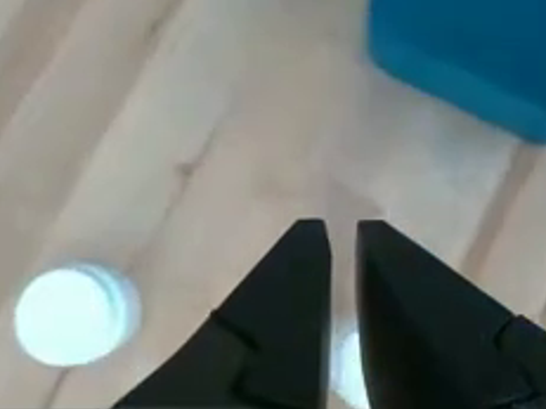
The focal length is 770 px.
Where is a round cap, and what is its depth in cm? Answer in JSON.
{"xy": [81, 303], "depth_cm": 28.5}
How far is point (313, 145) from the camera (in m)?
0.37
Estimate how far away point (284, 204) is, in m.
0.36
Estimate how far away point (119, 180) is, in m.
0.36
